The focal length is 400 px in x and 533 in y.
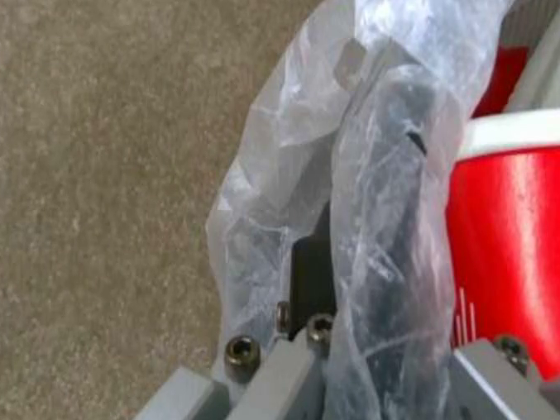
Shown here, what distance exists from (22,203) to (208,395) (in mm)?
280

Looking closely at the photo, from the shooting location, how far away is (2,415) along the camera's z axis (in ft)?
0.857

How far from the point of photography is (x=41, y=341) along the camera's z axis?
0.917 ft

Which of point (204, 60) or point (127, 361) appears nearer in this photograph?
point (127, 361)

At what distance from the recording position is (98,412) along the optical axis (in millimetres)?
279

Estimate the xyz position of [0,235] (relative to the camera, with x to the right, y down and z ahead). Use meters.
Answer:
(-0.191, 0.013, 0.289)

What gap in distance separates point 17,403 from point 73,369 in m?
0.033

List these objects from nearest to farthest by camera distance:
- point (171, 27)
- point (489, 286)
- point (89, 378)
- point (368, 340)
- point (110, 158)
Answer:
1. point (368, 340)
2. point (489, 286)
3. point (89, 378)
4. point (110, 158)
5. point (171, 27)

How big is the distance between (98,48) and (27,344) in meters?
0.186

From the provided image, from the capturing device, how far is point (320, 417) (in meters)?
0.095

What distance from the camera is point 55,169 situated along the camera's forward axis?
313 millimetres

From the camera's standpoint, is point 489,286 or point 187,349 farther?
point 187,349

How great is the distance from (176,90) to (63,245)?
13.7cm

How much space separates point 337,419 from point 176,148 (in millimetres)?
291

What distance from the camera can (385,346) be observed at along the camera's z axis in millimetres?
93

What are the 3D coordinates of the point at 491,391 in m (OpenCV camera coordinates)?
(0.041, 0.026, 0.074)

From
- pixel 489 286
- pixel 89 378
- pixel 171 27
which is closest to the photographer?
pixel 489 286

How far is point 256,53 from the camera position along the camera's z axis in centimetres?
41.5

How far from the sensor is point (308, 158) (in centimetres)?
13.0

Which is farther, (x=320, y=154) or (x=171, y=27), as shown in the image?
(x=171, y=27)

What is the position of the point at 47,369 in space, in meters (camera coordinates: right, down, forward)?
(-0.155, 0.080, 0.276)

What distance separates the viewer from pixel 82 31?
0.353 metres

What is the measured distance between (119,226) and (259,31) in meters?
0.206
